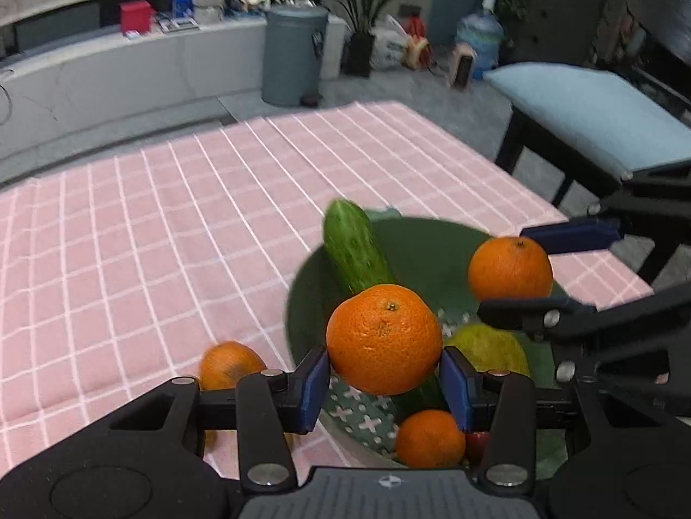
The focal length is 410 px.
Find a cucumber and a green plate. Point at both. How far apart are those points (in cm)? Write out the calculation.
Cucumber: at (356, 249), depth ≈ 23.6 cm
Green plate: at (300, 299), depth ≈ 23.1 cm
Difference across the image ≈ 4.3 cm
Depth difference = 23.6 - 23.1 = 0.5 cm
Total distance = √(difference across the image² + depth difference²) = √(4.3² + 0.5²) = 4.3 cm
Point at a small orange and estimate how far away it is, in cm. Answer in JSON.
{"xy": [430, 438], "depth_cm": 18.6}
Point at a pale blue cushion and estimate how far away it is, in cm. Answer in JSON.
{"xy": [599, 113], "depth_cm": 57.5}
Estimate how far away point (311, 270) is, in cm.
24.3
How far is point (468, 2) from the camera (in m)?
2.216
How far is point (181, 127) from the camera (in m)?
1.273
